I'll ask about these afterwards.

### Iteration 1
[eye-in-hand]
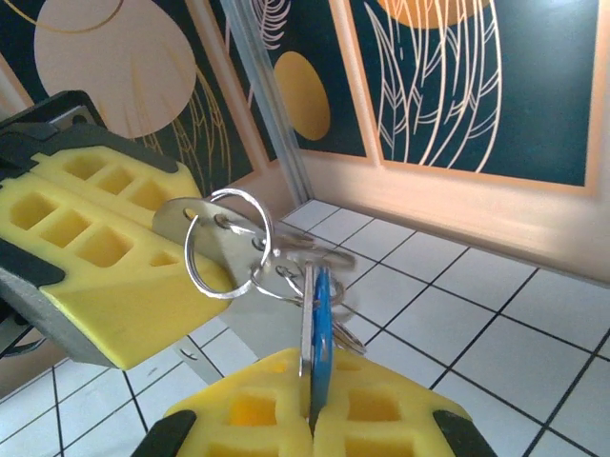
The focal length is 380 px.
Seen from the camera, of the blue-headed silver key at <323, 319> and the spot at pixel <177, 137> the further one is the spot at pixel <177, 137>.
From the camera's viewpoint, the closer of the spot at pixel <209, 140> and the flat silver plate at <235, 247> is the flat silver plate at <235, 247>.
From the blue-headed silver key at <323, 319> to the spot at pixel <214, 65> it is 0.78 meters.
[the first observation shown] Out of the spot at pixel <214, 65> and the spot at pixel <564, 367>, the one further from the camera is the spot at pixel <214, 65>.
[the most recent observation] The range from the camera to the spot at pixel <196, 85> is 0.73 meters.

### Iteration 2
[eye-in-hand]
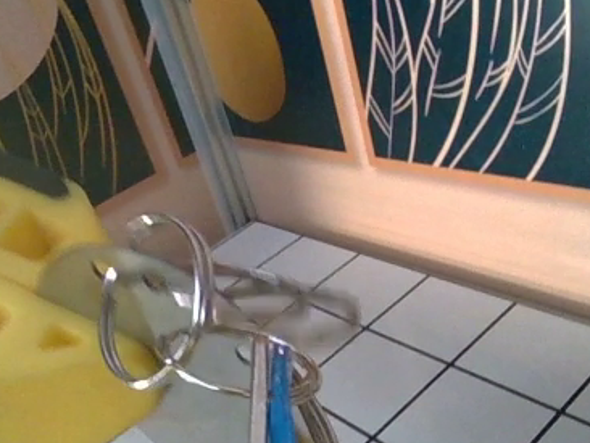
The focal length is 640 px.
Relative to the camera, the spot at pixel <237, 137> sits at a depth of 0.87 meters.
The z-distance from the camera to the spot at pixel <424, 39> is 0.57 meters.
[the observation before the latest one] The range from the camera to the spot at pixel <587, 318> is 0.41 meters.
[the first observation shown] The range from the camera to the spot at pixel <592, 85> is 0.37 meters.
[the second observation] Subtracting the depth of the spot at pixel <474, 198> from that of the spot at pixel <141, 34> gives 0.19 meters.
